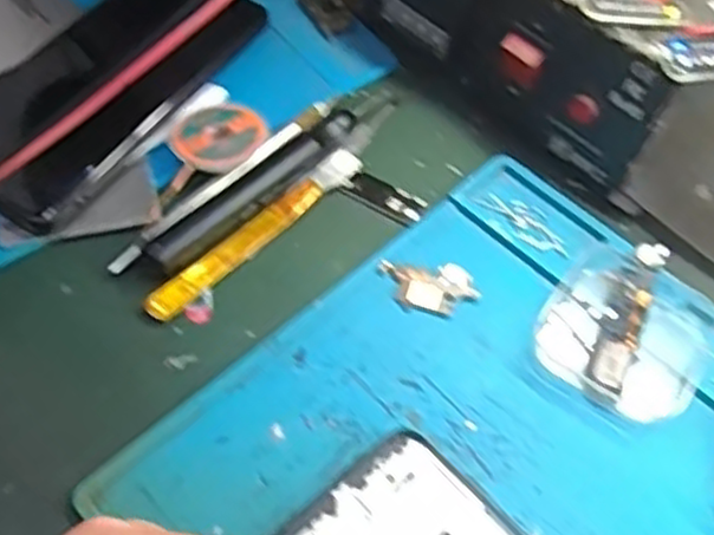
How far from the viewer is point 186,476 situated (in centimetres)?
30.0

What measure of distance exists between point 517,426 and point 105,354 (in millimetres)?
165

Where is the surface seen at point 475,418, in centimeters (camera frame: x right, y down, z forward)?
(4.7, 5.9, 32.8)

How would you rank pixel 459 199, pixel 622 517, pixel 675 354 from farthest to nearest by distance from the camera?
pixel 459 199 > pixel 675 354 > pixel 622 517

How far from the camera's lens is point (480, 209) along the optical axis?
387 mm

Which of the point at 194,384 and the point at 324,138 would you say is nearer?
the point at 194,384

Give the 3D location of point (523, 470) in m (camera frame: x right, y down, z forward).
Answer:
(0.063, 0.077, 0.318)

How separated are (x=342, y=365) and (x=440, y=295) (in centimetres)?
5.4

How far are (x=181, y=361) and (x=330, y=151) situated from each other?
4.85 inches

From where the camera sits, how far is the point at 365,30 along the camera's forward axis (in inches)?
17.67

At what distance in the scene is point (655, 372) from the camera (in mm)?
340

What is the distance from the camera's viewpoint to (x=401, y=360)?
0.34 metres

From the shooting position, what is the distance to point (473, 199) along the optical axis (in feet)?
1.28

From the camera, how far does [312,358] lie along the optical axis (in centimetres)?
33.5

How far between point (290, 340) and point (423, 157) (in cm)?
12.0

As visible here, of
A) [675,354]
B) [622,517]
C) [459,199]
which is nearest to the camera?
[622,517]

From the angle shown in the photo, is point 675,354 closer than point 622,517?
No

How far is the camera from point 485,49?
388 mm

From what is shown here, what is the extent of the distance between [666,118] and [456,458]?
6.60 inches

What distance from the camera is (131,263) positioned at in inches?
13.83

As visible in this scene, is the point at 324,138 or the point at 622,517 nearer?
the point at 622,517

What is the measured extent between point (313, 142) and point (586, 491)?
194 millimetres

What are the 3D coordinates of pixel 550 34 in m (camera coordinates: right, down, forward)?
(0.082, -0.099, 0.358)
